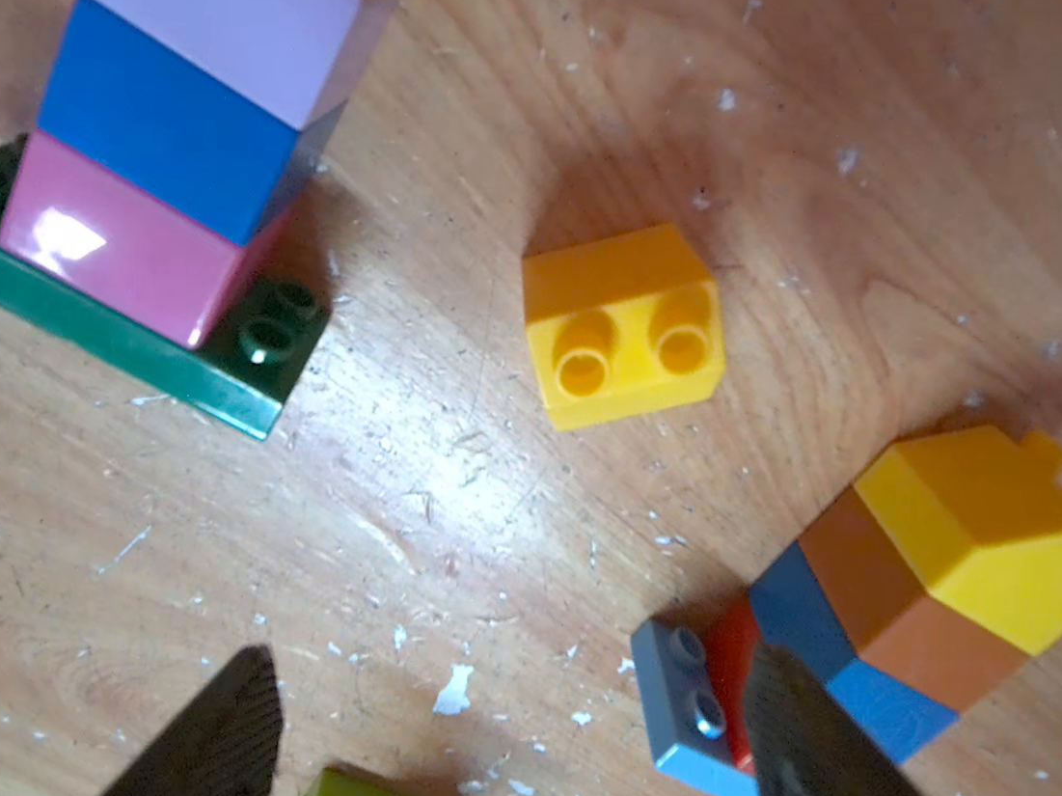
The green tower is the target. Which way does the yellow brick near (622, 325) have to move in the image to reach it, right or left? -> Left.
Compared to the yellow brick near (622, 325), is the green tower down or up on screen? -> Up.
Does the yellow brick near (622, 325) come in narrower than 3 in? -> Yes.
